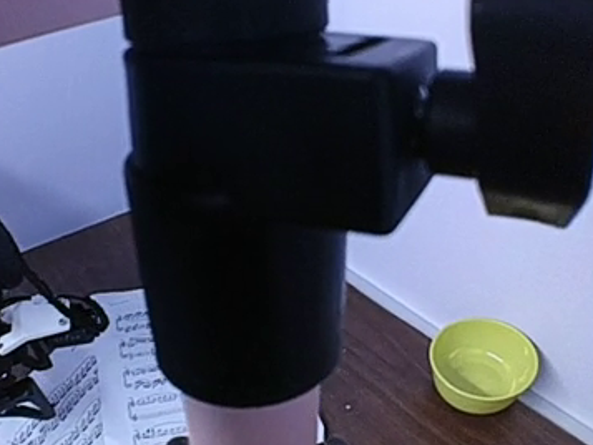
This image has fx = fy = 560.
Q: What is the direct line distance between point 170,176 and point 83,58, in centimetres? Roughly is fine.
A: 82
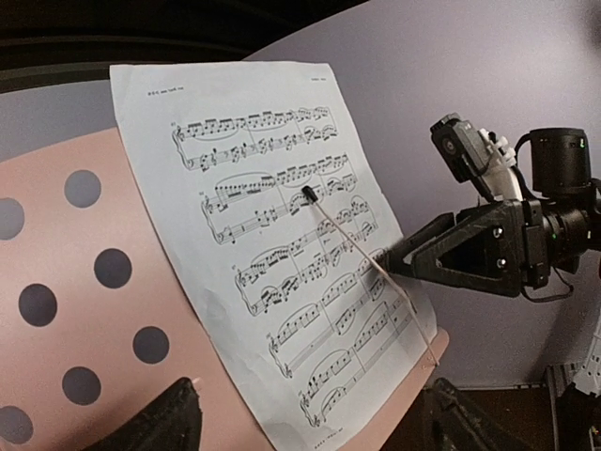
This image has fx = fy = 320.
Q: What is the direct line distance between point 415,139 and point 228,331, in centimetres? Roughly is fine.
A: 55
